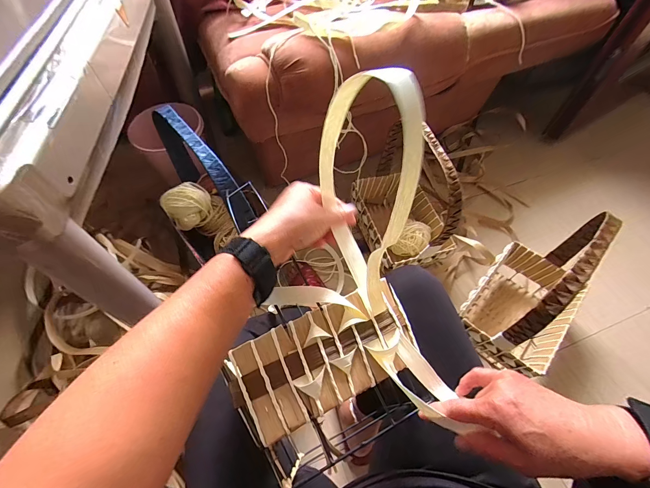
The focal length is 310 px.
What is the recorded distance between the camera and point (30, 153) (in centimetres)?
32.2

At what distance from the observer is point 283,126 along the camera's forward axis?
2.996ft

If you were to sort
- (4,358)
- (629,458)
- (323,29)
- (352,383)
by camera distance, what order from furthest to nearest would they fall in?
(4,358) → (323,29) → (352,383) → (629,458)

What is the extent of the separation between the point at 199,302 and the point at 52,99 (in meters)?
0.351

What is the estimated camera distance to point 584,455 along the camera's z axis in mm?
243

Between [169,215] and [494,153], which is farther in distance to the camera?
[494,153]

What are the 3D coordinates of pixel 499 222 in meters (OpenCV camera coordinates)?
(0.665, -0.080, 1.183)

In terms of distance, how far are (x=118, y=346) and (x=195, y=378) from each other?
0.182ft

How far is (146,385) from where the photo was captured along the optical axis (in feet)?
0.637

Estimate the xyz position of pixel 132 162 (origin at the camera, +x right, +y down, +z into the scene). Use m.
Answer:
(-0.697, -0.294, 1.121)

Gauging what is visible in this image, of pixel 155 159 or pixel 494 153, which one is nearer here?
pixel 155 159

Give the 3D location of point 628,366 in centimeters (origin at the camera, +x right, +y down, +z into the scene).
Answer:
(96.6, 39.1, 98.5)

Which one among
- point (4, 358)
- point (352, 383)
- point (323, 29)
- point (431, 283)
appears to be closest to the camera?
point (352, 383)

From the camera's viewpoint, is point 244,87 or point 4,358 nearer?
point 244,87

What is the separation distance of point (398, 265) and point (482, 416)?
647 millimetres

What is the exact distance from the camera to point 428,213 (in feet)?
3.490

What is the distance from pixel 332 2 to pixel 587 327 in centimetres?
137.2

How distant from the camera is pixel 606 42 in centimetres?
122.6

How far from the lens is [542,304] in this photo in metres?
0.624

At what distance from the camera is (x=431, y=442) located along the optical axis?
427mm

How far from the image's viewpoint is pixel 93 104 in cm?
44.0

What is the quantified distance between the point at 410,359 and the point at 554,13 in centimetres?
137.1

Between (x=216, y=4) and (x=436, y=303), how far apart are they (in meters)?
1.135
